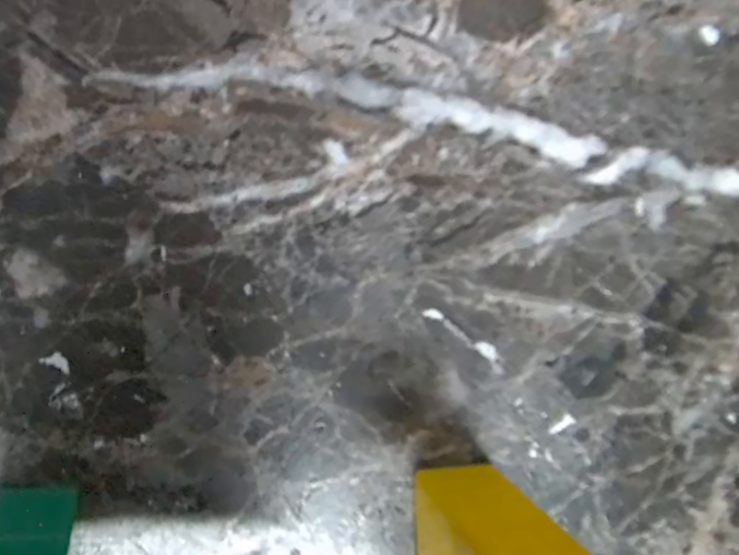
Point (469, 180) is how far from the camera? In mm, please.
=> around 146 millimeters
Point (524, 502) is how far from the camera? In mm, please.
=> around 139 millimeters
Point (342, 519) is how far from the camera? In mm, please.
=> around 147 millimeters
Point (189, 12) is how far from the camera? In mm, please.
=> around 127 millimeters
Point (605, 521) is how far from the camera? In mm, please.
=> around 162 millimeters
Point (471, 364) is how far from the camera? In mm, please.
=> around 150 millimeters
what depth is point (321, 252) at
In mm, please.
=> around 139 millimeters
